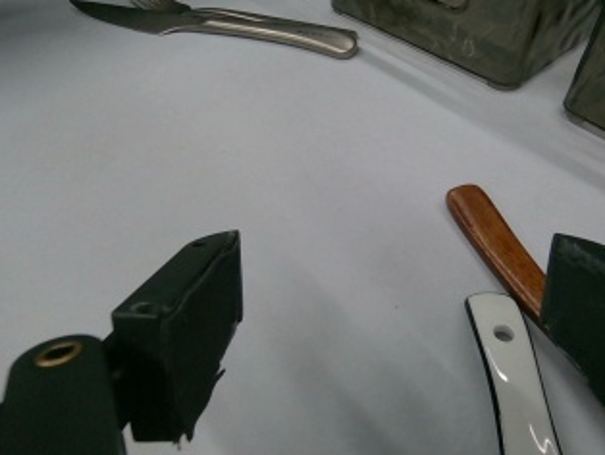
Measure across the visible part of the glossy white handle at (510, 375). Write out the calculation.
True span: about 1.5 cm
Edge pixels: (488, 381), (539, 369)
Apparent span = sqrt((539 - 488)^2 + (381 - 369)^2) = 52 px
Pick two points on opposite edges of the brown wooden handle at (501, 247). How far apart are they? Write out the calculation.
True span: about 1.5 cm
Edge pixels: (483, 261), (516, 237)
Apparent span = sqrt((516 - 483)^2 + (261 - 237)^2) = 41 px
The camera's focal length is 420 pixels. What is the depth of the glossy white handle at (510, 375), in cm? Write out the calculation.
Depth = focal length * true span / apparent span = 420 * 1.5 / 52 = 12.1 cm
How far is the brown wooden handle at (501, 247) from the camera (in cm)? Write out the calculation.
Depth = focal length * true span / apparent span = 420 * 1.5 / 41 = 15.4 cm
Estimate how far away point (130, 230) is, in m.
0.175
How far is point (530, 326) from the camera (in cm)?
13.9
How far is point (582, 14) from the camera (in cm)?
22.0
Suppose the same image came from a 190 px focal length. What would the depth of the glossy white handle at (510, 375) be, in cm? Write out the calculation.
Depth = focal length * true span / apparent span = 190 * 1.5 / 52 = 5.5 cm
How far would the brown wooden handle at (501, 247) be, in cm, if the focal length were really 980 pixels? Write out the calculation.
Depth = focal length * true span / apparent span = 980 * 1.5 / 41 = 35.9 cm
